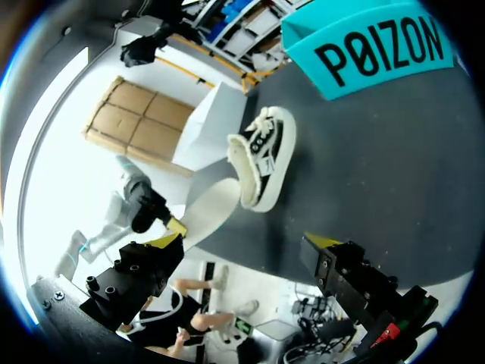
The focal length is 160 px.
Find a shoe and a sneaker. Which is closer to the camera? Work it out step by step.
Shoe: pixel (220, 282), depth ≈ 142.1 cm
Sneaker: pixel (260, 153), depth ≈ 31.2 cm
Depths: 31.2 < 142.1
Closer: sneaker
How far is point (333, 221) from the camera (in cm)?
22.1
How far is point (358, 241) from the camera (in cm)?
17.6
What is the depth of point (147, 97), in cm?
139.4
